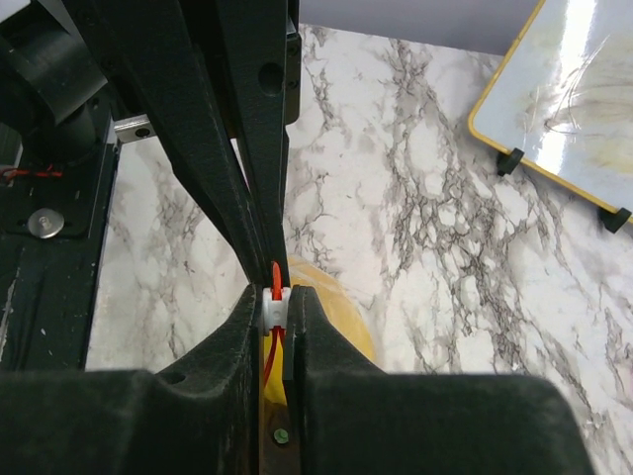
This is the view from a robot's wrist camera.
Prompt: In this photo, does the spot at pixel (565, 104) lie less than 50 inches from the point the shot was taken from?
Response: Yes

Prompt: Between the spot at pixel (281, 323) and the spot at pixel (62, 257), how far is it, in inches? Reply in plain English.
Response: Roughly 12.7 inches in a straight line.

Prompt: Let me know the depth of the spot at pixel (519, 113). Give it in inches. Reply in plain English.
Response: Its depth is about 20.4 inches.

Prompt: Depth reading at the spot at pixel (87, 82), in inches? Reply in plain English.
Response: Depth: 12.9 inches.

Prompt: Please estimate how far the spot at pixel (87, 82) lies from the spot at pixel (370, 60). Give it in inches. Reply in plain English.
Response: Somewhere around 14.9 inches.

